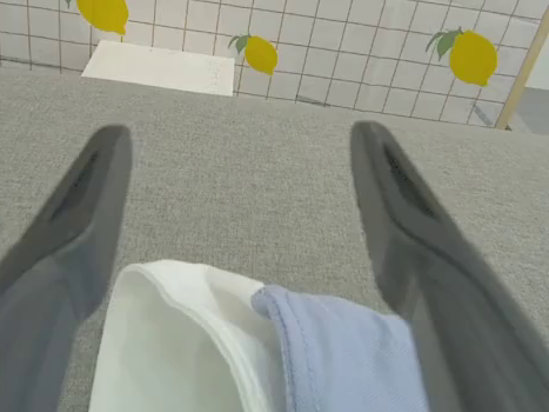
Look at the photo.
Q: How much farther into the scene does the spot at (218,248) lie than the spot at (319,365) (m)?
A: 0.078 meters.
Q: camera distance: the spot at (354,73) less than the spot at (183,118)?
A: Nope.
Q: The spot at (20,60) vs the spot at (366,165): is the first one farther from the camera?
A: Yep.
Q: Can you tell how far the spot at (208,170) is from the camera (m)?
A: 0.324 meters.
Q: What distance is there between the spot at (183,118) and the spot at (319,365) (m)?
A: 0.213 meters.
